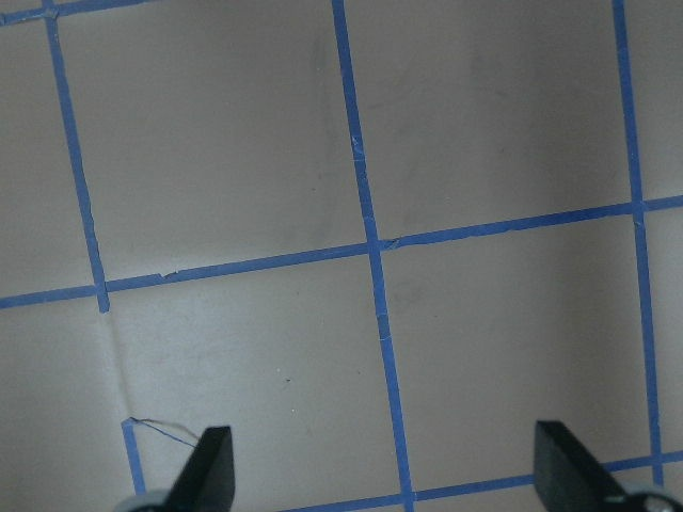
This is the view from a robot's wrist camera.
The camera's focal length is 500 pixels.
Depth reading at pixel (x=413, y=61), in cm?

42.6 centimetres.

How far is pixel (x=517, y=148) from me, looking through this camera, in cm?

43.6 centimetres.

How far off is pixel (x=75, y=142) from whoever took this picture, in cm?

42.9 centimetres.

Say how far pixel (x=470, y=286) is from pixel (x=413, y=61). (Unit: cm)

20.3 centimetres.

